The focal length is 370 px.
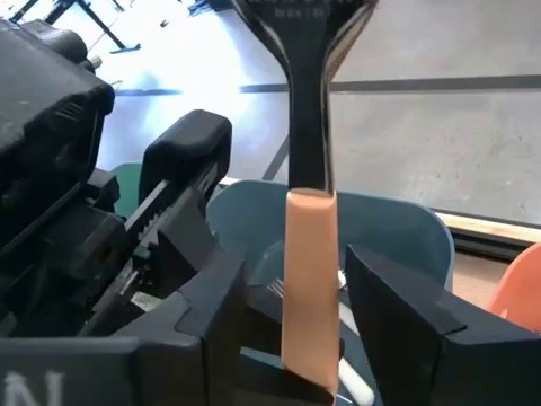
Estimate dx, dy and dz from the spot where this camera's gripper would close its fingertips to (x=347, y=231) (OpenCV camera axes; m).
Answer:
(0.075, 0.014, 0.300)

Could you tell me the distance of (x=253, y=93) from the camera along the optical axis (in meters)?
2.407

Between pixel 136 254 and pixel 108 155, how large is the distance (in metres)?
3.231

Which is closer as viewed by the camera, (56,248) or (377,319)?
(377,319)

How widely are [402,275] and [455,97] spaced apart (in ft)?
5.595

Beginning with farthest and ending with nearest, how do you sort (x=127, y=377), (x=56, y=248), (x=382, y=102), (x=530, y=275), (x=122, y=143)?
(x=122, y=143)
(x=382, y=102)
(x=530, y=275)
(x=56, y=248)
(x=127, y=377)

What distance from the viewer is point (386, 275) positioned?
3.32 inches

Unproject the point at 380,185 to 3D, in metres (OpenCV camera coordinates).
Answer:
(0.444, -0.071, 1.487)

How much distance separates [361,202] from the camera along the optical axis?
1.146 feet

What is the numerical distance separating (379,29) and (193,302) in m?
2.328

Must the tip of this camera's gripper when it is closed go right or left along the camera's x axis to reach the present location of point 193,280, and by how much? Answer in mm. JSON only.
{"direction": "left", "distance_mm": 28}

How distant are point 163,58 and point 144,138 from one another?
50.80 inches

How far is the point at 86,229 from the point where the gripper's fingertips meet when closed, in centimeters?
7.1

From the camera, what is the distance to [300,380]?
115 mm

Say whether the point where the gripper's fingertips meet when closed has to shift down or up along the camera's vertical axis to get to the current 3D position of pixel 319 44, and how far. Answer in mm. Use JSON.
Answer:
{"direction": "up", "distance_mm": 54}

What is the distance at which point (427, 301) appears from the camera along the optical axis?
0.072 m

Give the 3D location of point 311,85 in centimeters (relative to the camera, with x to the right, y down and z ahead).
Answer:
(0.9, -2.6, 8.2)

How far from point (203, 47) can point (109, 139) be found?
1.159 metres

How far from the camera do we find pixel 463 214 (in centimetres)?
125.1

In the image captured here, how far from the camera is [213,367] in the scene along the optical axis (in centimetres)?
6.2

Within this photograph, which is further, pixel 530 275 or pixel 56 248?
pixel 530 275

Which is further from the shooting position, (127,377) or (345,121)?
(345,121)

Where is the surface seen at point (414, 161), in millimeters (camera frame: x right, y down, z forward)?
(575, -165, 1469)

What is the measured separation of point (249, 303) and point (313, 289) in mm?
41

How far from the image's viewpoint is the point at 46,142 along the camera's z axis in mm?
97

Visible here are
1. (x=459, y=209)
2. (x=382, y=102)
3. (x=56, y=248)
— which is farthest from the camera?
(x=382, y=102)

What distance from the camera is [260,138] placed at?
2.081m
